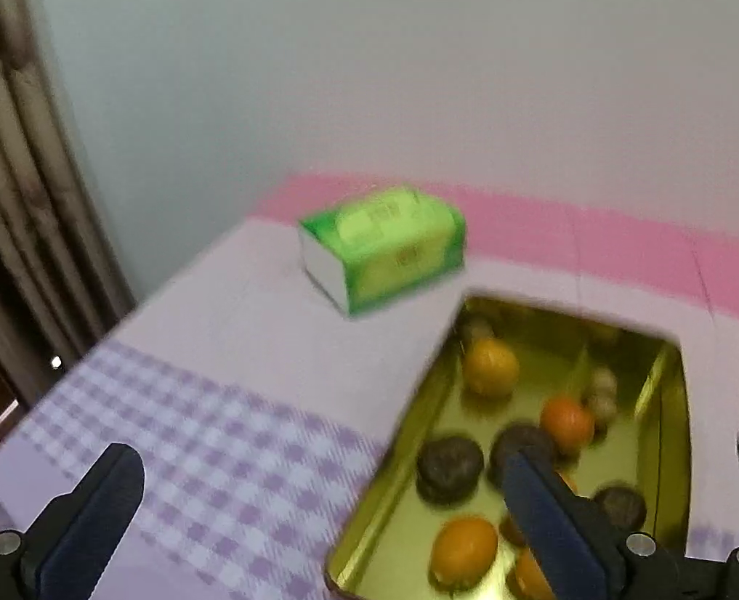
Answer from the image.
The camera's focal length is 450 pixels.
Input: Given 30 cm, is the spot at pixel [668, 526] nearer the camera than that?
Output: Yes
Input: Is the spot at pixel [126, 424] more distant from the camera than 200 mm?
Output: Yes
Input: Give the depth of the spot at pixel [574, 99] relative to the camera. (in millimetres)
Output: Close to 449 mm.
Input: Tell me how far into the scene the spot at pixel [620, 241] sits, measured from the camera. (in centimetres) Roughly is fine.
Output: 46 cm from the camera.
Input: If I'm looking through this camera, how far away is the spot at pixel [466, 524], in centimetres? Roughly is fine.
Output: About 21 cm.
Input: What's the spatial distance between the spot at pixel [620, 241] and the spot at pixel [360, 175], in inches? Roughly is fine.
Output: That's roughly 15 in.
